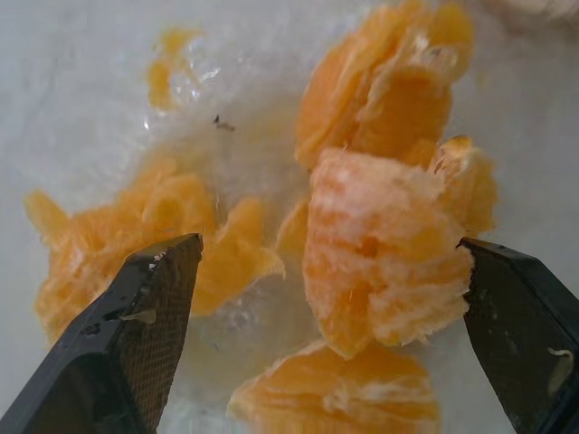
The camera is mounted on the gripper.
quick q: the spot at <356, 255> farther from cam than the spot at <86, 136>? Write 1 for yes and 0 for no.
0
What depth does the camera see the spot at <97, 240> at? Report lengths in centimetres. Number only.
10.5
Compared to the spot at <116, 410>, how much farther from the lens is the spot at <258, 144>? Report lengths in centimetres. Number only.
6.5
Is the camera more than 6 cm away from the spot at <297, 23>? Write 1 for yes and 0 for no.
1
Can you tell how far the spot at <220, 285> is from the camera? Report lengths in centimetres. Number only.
11.3
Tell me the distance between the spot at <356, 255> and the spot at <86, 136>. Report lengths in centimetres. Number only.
11.3
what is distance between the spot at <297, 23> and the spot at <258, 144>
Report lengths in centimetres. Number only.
4.6
